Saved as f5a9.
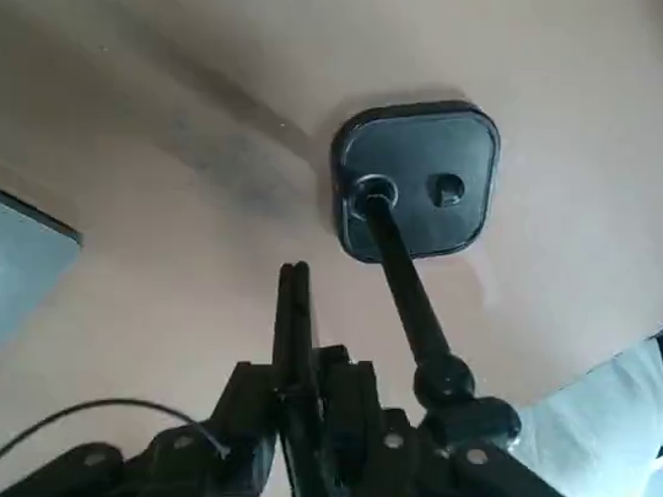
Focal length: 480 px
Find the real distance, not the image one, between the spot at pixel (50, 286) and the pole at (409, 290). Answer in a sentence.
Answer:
The spot at pixel (50, 286) and the pole at (409, 290) are 28.2 centimeters apart.
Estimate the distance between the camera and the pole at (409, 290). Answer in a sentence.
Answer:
The camera sees the pole at (409, 290) at a depth of 26.8 centimeters.
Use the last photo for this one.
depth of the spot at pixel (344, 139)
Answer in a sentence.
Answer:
The spot at pixel (344, 139) sits 32.4 centimeters from the camera.
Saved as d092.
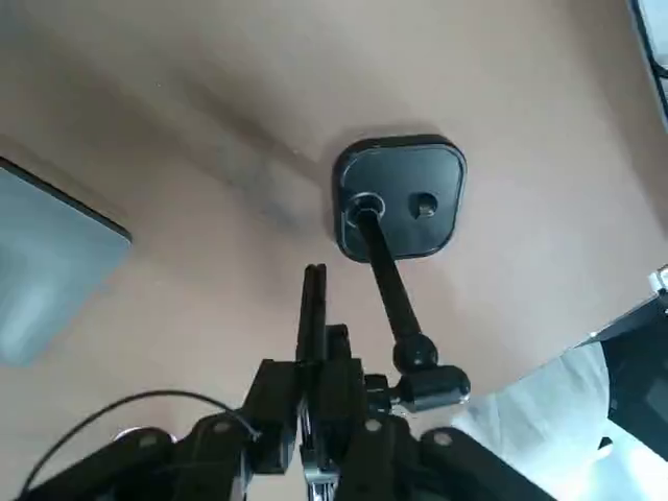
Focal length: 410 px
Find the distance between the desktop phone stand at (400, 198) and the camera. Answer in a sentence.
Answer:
Measured from the camera, the desktop phone stand at (400, 198) is 37.5 centimeters away.
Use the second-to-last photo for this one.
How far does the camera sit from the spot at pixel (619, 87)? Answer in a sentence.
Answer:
The range from the camera to the spot at pixel (619, 87) is 35.0 centimeters.
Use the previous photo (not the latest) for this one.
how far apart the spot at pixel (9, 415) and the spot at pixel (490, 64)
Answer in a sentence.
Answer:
From the spot at pixel (9, 415) to the spot at pixel (490, 64) it is 52.0 centimeters.
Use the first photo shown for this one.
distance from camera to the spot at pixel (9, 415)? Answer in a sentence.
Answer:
The camera is separated from the spot at pixel (9, 415) by 45.2 centimeters.
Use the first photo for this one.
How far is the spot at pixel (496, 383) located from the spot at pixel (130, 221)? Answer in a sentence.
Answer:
The distance of the spot at pixel (496, 383) from the spot at pixel (130, 221) is about 44.9 centimeters.
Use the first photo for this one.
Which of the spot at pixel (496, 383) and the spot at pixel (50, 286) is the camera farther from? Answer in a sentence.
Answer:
Of the spot at pixel (496, 383) and the spot at pixel (50, 286), the one sitting further away is the spot at pixel (496, 383).
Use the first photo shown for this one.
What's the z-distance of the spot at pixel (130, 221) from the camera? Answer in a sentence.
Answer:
Looking through the camera, the spot at pixel (130, 221) is about 34.8 centimeters away.
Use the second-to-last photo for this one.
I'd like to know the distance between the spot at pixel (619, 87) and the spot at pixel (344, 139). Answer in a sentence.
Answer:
The vector from the spot at pixel (619, 87) to the spot at pixel (344, 139) has a length of 21.5 centimeters.
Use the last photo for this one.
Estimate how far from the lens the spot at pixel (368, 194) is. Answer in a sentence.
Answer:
The camera sees the spot at pixel (368, 194) at a depth of 36.8 centimeters.
